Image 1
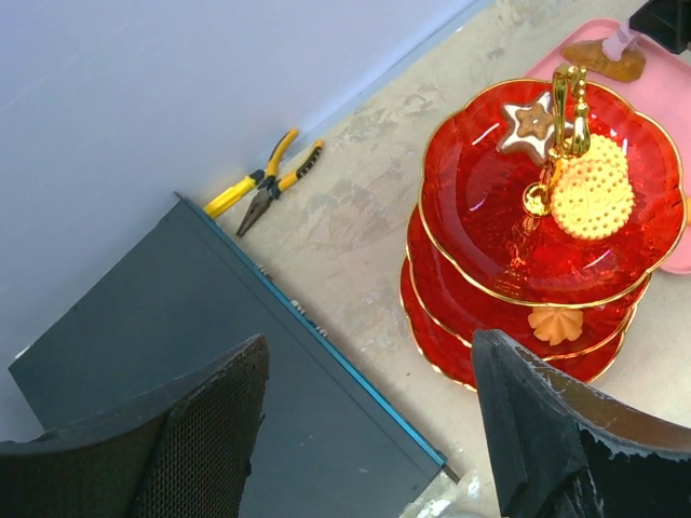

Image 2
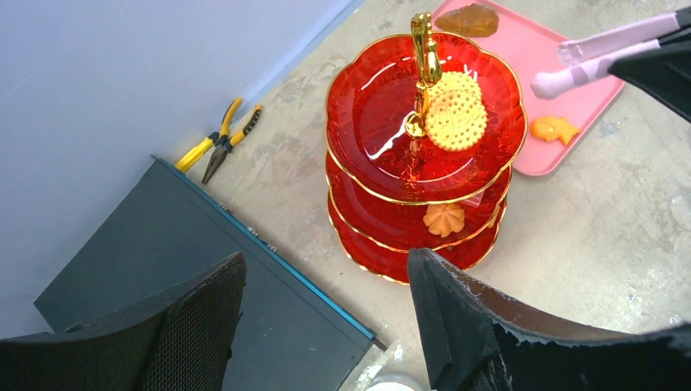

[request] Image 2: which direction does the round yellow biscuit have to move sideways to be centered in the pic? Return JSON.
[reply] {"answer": "left"}
